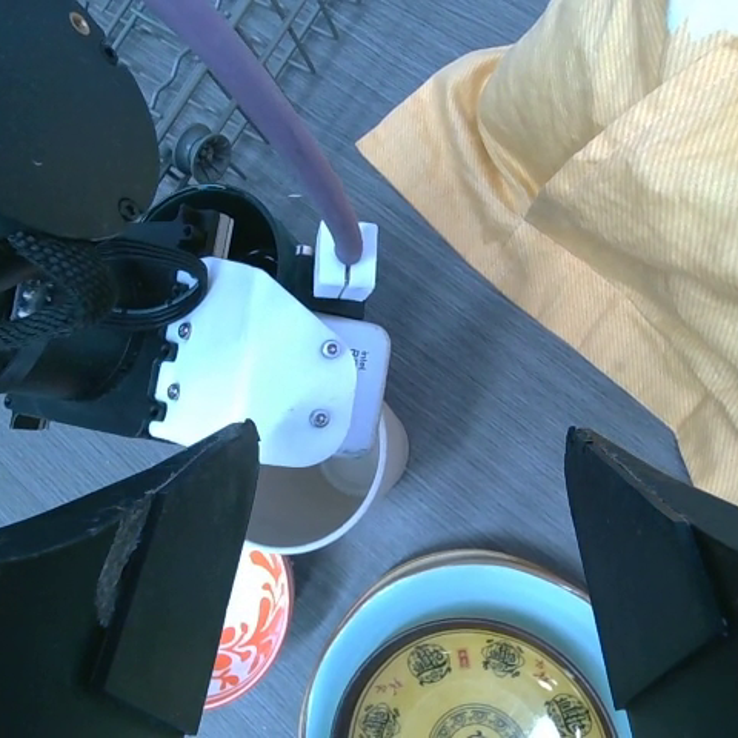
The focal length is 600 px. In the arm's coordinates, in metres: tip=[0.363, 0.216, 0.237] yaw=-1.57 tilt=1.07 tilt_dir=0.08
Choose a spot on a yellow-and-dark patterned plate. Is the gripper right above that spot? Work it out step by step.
Yellow-and-dark patterned plate: pixel (455, 677)
Going straight down, the gripper lands at: (469, 468)
Gap right in the image ≈ -0.008 m
Gap up in the image ≈ -0.111 m
Image right, in the arm's axes = (cos(yaw), sin(yaw)) = (cos(-1.57), sin(-1.57)) = (0.001, -1.000)
Image up, in the arm's axes = (-sin(yaw), cos(yaw)) = (1.000, 0.001)
Move = gap right * image right + gap up * image up = -0.008 * (0.001, -1.000) + (-0.111) * (1.000, 0.001) = (-0.111, 0.008) m
New position = tip + move = (0.363, 0.216) + (-0.111, 0.008) = (0.252, 0.224) m
Length of the move = sqrt((-0.111)^2 + 0.008^2) = 0.111 m
Lined up (within 0.02 m)? 0.111 >= 0.02, so no
